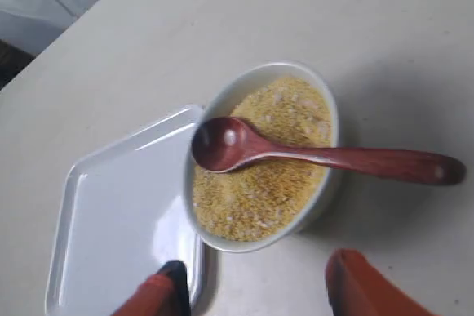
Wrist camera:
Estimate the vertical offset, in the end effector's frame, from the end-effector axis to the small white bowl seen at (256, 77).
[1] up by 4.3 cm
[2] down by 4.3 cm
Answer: 1
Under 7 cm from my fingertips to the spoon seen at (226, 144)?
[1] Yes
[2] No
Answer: 2
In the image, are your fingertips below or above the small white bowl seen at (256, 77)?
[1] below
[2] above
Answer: 1
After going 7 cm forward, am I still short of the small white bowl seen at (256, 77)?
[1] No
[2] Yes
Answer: 2
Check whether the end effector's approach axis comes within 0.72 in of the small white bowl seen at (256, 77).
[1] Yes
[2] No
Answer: 2
